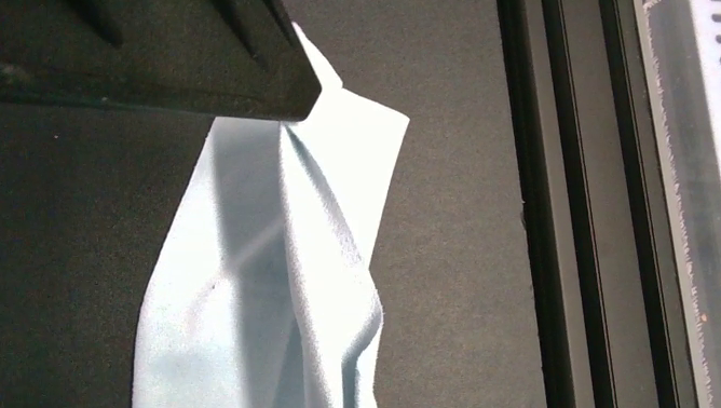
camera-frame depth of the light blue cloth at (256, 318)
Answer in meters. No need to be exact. The light blue cloth at (256, 318) lies at roughly 0.15 meters from the camera.
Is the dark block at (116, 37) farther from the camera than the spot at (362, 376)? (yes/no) No
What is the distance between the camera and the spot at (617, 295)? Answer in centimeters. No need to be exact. From the lens, the spot at (617, 295) is about 19 centimeters away.
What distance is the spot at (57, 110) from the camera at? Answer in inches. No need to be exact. From where the picture was taken, the spot at (57, 110) is about 6 inches away.
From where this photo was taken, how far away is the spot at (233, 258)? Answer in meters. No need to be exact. The spot at (233, 258) is at a depth of 0.16 meters.
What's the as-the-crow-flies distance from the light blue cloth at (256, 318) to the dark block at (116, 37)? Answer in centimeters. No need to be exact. From the light blue cloth at (256, 318) to the dark block at (116, 37) it is 10 centimeters.
